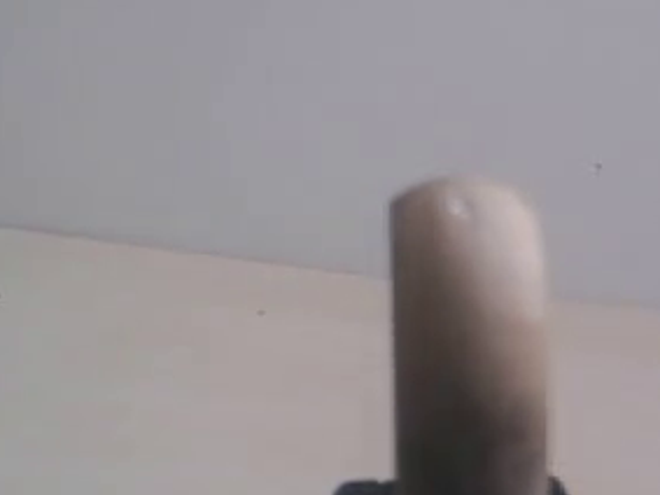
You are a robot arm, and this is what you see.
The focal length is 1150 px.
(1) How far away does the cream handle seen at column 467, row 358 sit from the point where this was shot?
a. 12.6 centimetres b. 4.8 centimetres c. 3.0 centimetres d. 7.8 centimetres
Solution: d.
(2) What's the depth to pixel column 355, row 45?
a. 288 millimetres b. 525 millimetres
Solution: b.
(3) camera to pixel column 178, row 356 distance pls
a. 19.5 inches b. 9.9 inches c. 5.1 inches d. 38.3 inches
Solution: a.
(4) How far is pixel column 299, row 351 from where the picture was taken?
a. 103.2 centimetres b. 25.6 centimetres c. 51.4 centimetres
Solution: c.
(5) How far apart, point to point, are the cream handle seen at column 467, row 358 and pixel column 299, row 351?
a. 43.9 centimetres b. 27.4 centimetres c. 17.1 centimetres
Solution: a.
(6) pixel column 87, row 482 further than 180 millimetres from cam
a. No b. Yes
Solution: b.
